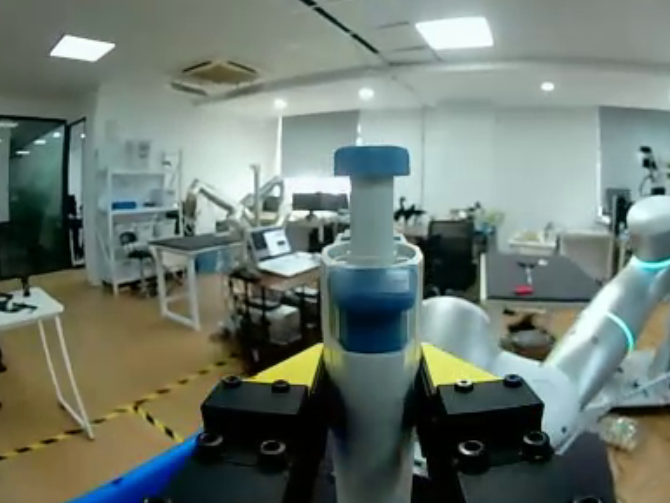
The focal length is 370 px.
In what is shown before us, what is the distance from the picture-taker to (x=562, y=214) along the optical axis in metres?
4.45

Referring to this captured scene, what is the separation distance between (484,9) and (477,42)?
0.59 meters

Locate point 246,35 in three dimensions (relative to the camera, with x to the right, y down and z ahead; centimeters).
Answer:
(-83.8, -188.6, 282.1)

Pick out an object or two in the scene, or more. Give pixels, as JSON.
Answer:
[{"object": "pipette", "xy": [369, 279]}]

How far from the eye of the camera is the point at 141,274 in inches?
159.33

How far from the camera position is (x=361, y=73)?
380.9 cm

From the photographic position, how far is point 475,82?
3789mm

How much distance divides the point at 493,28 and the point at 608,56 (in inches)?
52.49

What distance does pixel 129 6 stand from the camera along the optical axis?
2.00 metres

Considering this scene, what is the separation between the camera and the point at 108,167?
374.3 cm

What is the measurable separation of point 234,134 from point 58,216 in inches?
128.26

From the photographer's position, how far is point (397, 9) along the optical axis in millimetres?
2328

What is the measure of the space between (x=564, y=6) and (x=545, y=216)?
3294 millimetres

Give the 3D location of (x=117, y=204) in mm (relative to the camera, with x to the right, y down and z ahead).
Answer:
(-2680, -494, 3945)

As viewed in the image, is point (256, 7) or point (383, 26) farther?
point (383, 26)

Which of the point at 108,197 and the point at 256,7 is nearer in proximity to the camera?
the point at 256,7

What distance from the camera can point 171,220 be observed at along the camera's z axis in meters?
4.84

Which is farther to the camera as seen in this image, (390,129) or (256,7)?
(390,129)
